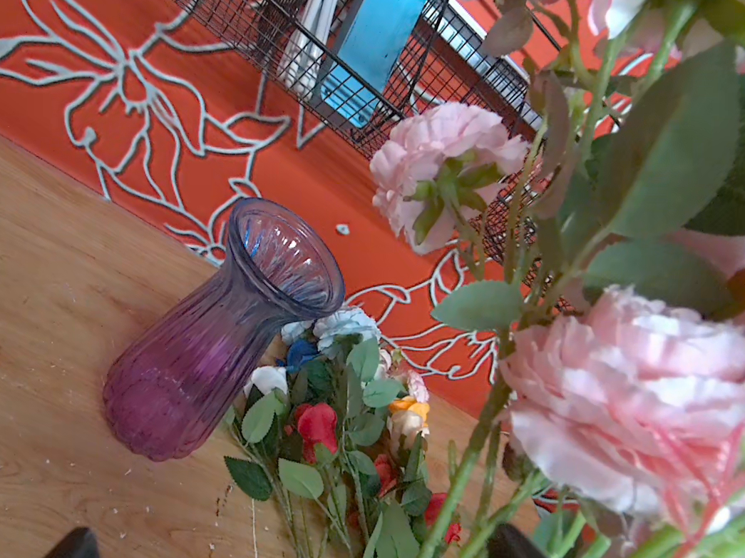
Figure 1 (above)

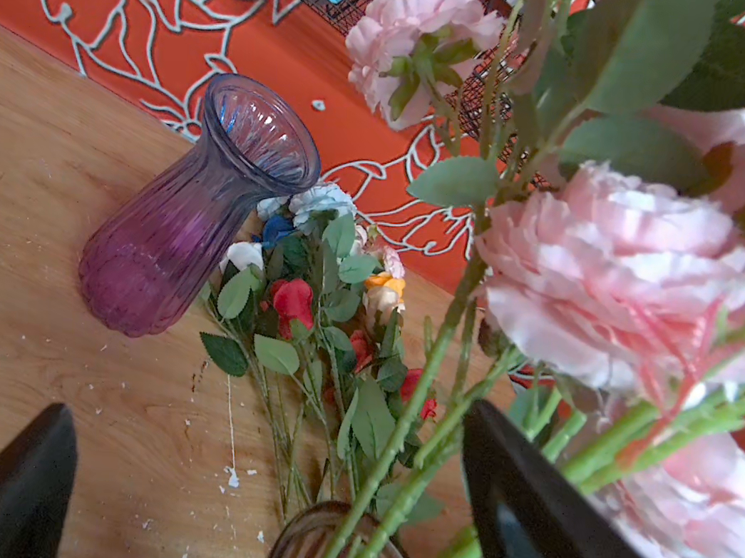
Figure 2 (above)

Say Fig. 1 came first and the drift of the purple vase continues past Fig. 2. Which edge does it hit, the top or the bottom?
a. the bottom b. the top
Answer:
b
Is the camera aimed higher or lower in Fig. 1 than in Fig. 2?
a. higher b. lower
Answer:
a
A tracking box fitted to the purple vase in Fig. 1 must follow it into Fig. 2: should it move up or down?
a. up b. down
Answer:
a
